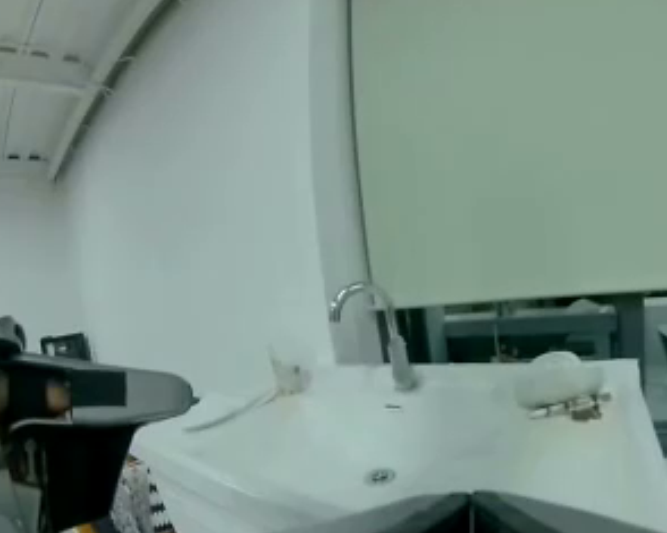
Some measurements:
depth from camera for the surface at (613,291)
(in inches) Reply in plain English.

The image puts the surface at (613,291) at a depth of 25.5 in.

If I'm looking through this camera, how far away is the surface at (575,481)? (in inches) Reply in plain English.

Seen from the camera, the surface at (575,481) lies at a depth of 11.2 in.

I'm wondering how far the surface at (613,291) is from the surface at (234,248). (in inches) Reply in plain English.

Between the surface at (234,248) and the surface at (613,291), the distance is 48.1 in.

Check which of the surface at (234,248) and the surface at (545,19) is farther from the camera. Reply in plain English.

Out of the surface at (234,248) and the surface at (545,19), the one further from the camera is the surface at (234,248).

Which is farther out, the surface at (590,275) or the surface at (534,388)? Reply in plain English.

As for the surface at (590,275) and the surface at (534,388), the farther away is the surface at (590,275).

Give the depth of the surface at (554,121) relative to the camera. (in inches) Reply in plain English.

The depth at the surface at (554,121) is 29.4 in.

